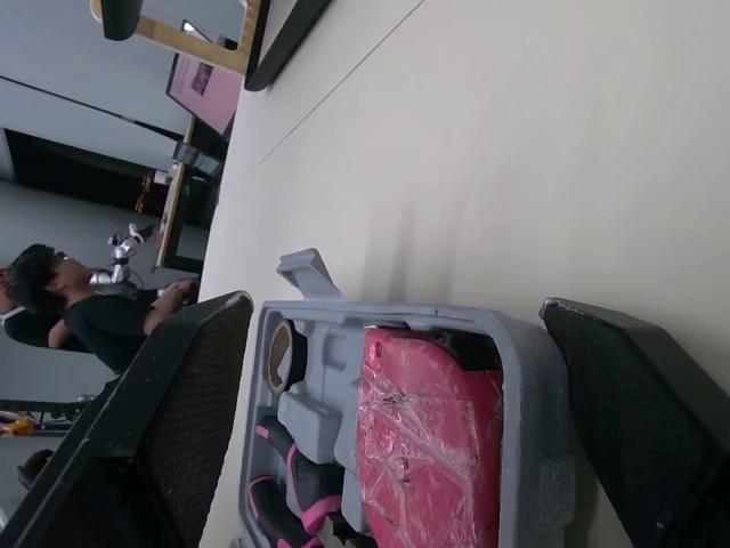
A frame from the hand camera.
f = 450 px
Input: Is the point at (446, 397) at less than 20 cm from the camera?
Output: Yes
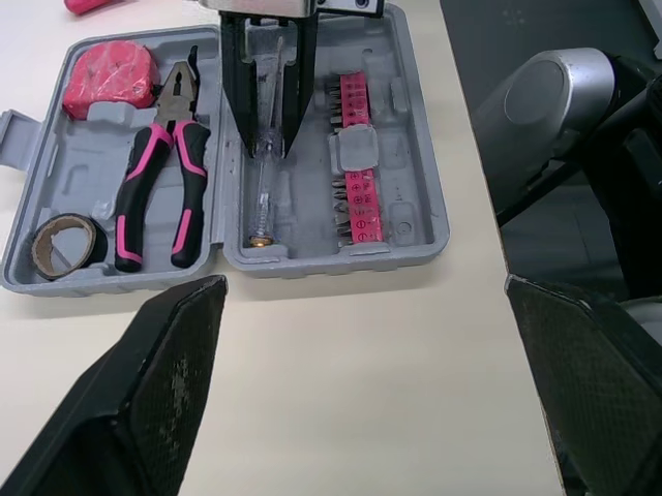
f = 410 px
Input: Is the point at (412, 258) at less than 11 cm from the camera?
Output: No
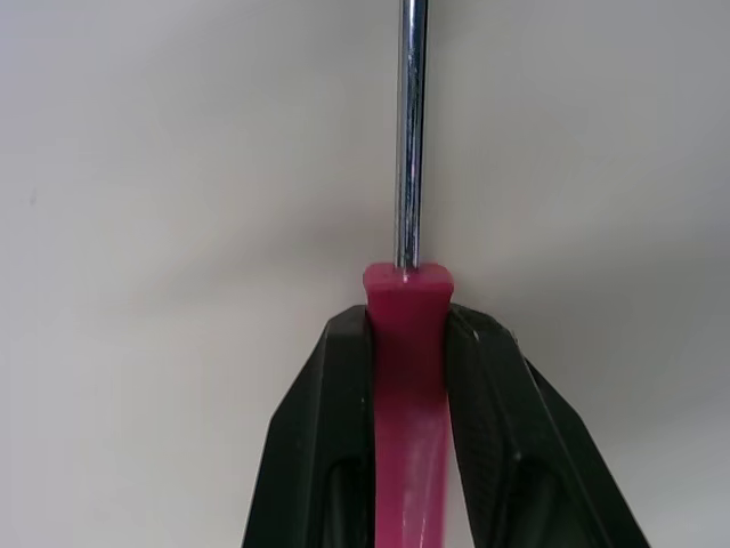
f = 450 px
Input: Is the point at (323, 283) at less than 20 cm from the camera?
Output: Yes
